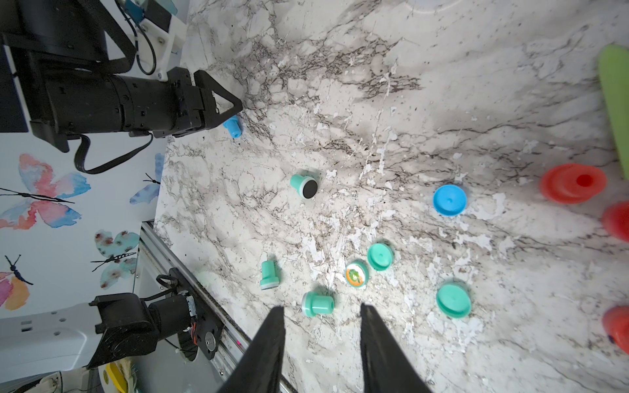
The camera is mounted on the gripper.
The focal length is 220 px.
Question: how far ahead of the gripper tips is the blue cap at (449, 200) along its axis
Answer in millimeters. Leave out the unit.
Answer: 115

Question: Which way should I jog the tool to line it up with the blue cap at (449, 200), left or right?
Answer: right

